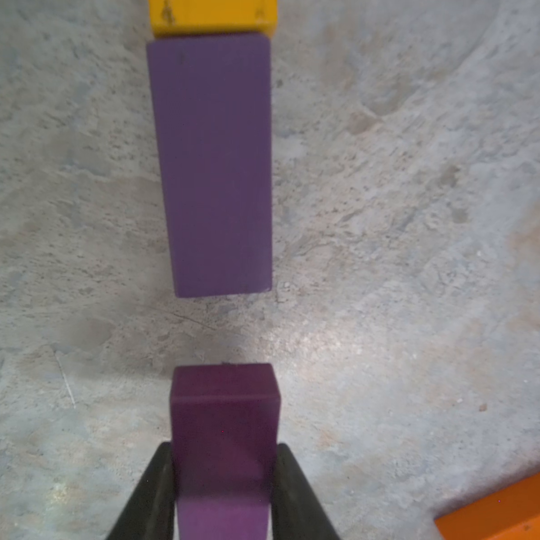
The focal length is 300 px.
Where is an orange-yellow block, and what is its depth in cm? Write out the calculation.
Position in the image: (178, 17)
Endpoints: (150, 18), (276, 18)
Size in the image = 276 − 150 = 126 px
Real size ≈ 2.8 cm
Depth = focal length × real size ÷ size in the image = 300 × 2.8 ÷ 126 = 6.7 cm
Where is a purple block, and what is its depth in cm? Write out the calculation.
Position in the image: (208, 72)
Endpoints: (160, 169), (270, 161)
Size in the image = √((270 − 160)² + (169 − 161)²) = 110 px
Real size ≈ 2.8 cm
Depth = focal length × real size ÷ size in the image = 300 × 2.8 ÷ 110 = 7.6 cm
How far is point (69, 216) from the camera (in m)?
0.09
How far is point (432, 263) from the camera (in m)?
0.10
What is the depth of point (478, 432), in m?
0.13
